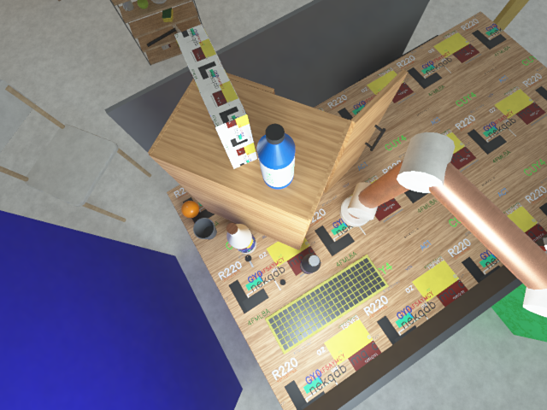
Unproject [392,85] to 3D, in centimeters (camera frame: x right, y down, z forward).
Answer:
(27.8, -27.8, 63.5)

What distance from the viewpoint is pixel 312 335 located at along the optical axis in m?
0.93

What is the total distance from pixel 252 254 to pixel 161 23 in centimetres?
213.3

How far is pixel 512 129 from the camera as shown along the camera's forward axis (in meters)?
1.12

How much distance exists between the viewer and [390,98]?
70.7cm

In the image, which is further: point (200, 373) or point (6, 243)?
point (200, 373)

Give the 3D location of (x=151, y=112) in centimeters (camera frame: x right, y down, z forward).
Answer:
(-48.9, -37.2, 109.5)

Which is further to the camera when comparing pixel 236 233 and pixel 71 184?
pixel 71 184

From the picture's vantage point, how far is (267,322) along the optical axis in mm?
947

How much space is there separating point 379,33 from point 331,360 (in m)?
1.63

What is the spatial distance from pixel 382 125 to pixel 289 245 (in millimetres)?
647

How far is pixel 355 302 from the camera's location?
948 mm

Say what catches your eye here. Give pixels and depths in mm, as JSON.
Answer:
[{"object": "box", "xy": [218, 95], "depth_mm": 456}, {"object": "cup", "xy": [204, 229], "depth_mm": 1060}, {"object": "bottle", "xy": [241, 237], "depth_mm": 820}]

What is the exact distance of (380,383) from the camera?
767 millimetres

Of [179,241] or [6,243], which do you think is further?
[179,241]

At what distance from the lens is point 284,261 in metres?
1.01

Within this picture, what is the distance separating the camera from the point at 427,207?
1048 millimetres

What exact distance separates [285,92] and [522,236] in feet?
4.06
